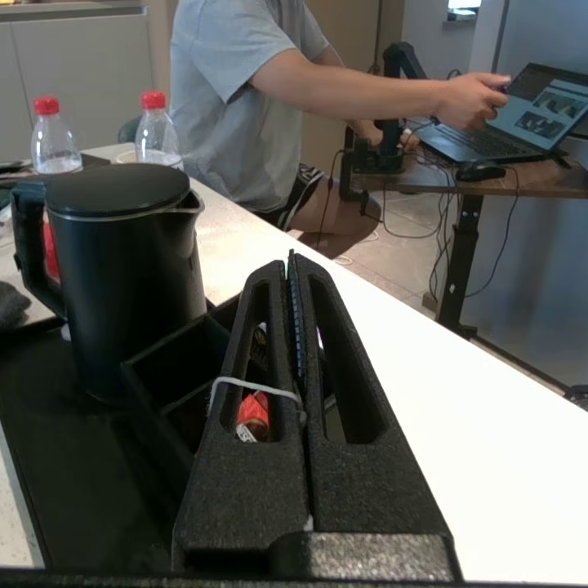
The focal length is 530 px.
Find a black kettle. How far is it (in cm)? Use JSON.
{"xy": [124, 209], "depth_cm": 39.0}
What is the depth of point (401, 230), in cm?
253.6
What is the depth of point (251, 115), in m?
1.15
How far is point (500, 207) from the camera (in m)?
1.64
